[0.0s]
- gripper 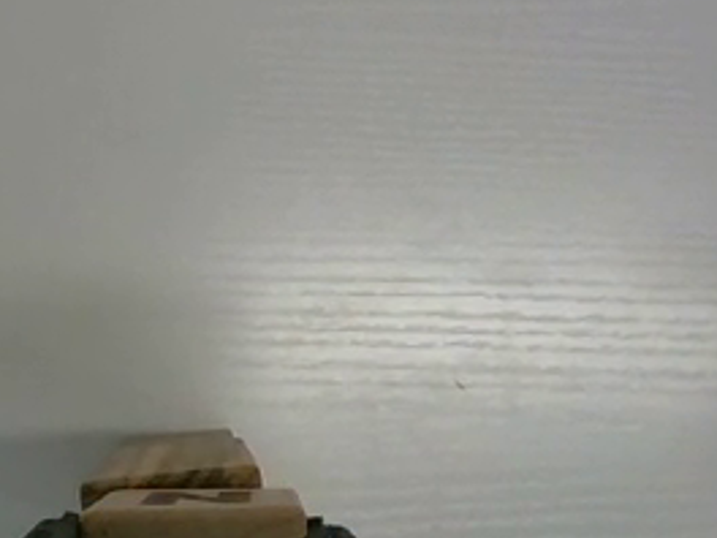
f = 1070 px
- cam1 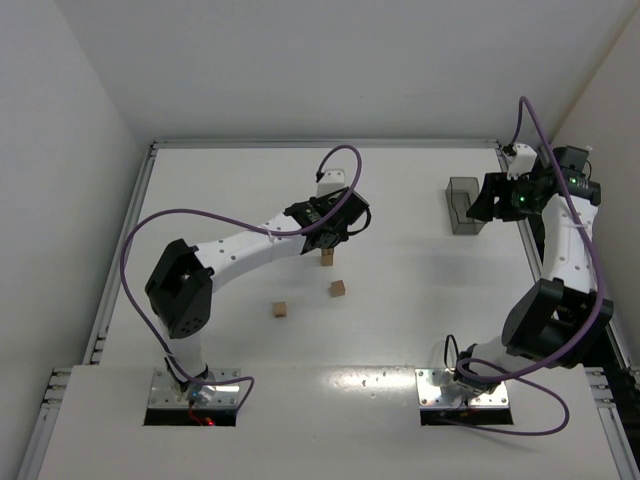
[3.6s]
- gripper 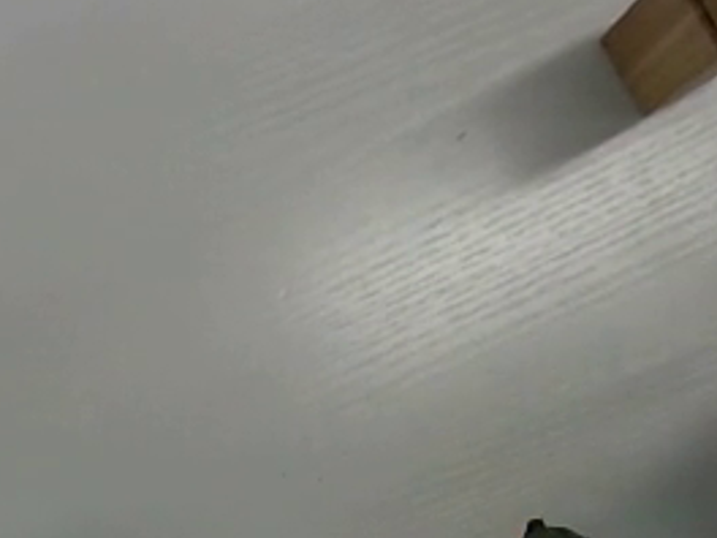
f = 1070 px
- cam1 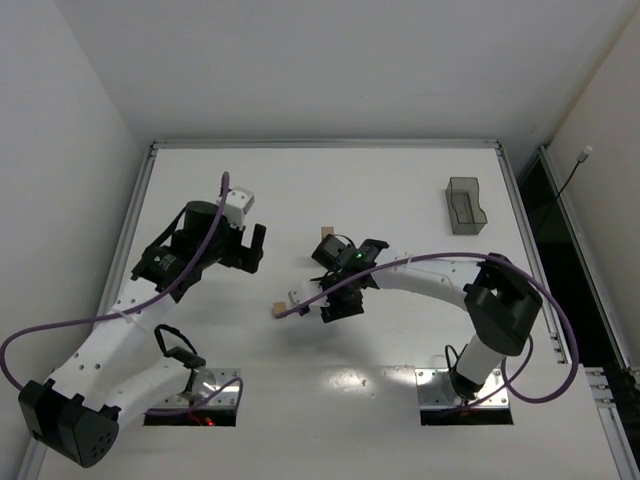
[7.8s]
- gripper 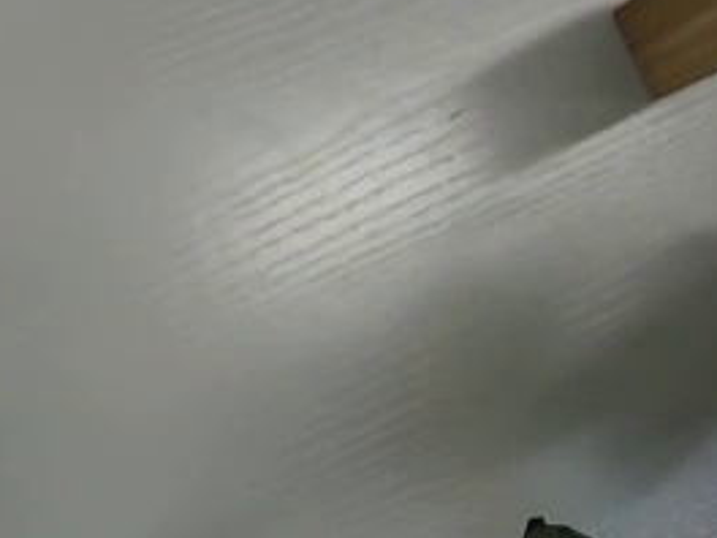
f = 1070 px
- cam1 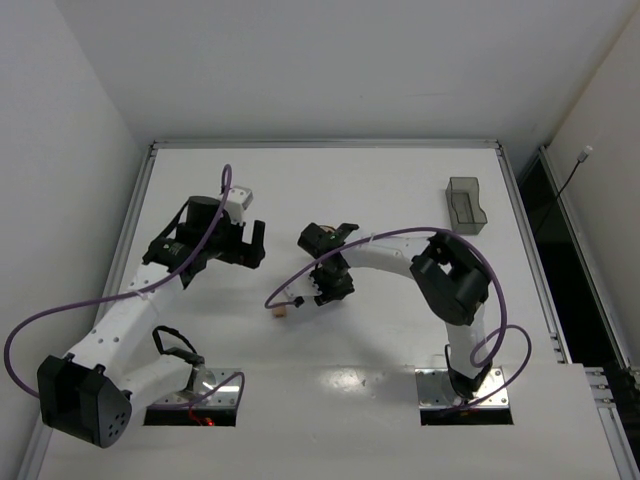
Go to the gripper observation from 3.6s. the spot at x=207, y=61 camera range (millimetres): 353
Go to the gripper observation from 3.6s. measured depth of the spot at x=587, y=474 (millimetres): 347
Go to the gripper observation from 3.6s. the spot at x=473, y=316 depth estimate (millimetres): 350
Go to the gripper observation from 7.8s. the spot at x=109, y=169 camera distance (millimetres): 302
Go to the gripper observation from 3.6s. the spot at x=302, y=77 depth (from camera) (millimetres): 356
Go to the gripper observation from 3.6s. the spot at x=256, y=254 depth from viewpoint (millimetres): 345
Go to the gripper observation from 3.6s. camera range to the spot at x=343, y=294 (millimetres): 346
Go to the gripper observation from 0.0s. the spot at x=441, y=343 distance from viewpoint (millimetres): 298
